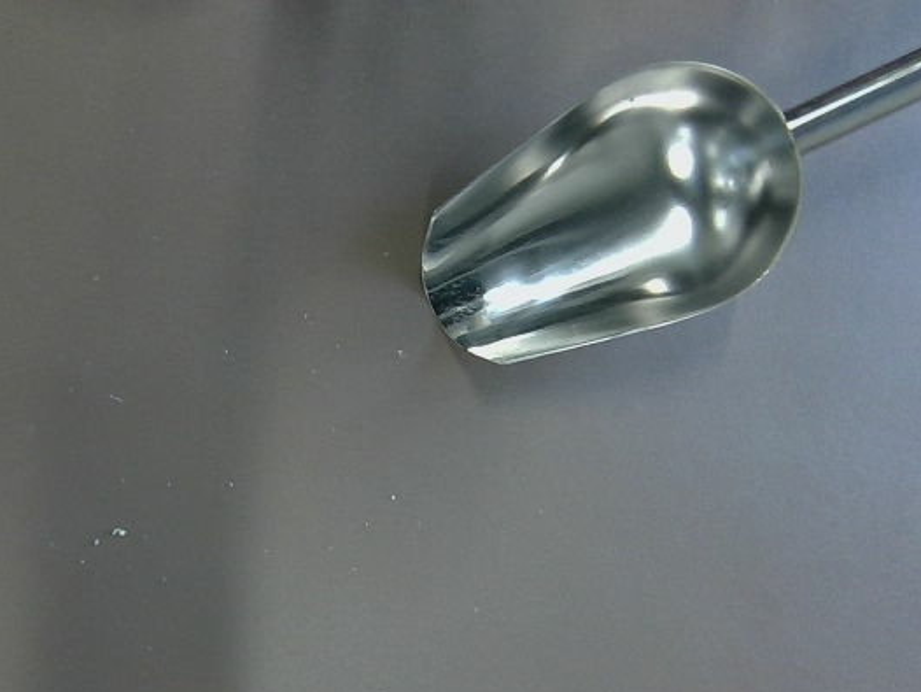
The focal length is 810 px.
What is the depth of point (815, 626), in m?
0.358
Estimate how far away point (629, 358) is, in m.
0.354
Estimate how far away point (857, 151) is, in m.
0.354
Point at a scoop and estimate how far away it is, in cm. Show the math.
Pixel: (648, 205)
Endpoints: (623, 79), (738, 292)
Size in pixels = √((738 - 623)² + (292 - 79)²) = 242 px
Actual size ≈ 9.5 cm
Distance = focal length · actual size / size in pixels = 810 · 9.5 / 242 = 31.8 cm
